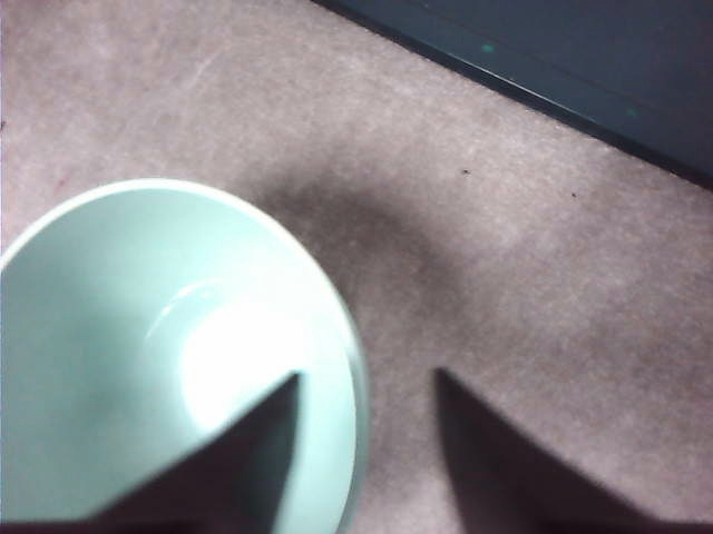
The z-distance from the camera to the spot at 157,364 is 177 millimetres.
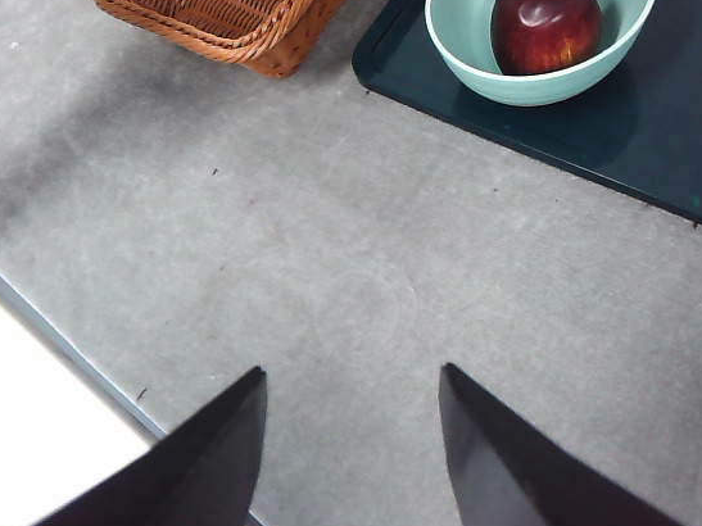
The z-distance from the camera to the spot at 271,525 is 310 millimetres.
